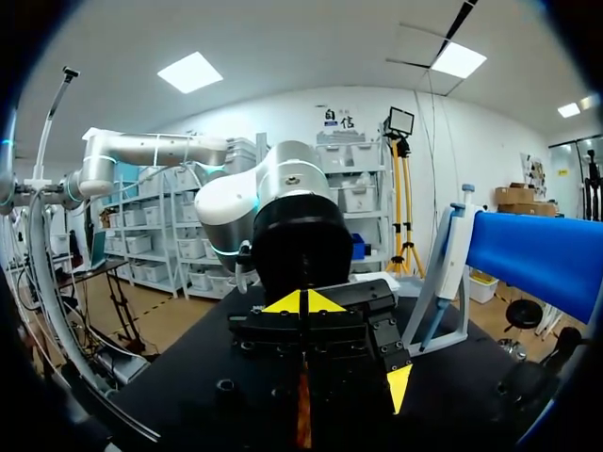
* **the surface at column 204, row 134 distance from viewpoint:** 242 cm
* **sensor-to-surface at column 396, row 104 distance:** 213 cm
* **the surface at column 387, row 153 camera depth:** 172 cm
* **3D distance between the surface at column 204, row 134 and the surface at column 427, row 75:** 315 cm
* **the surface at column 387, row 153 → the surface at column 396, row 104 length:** 107 cm
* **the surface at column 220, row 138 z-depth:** 58 cm
